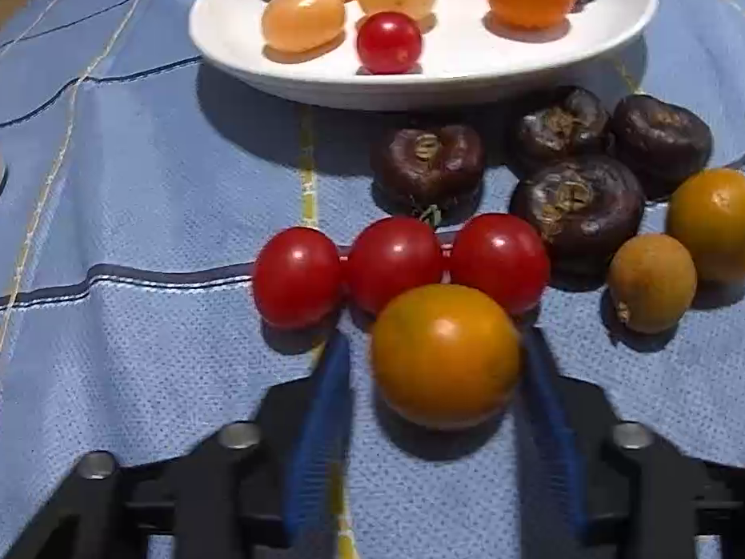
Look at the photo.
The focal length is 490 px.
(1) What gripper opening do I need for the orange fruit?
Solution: approximately 4 centimeters
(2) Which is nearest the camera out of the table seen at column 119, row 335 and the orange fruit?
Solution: the orange fruit
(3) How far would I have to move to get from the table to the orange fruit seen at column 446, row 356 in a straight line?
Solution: approximately 12 centimeters
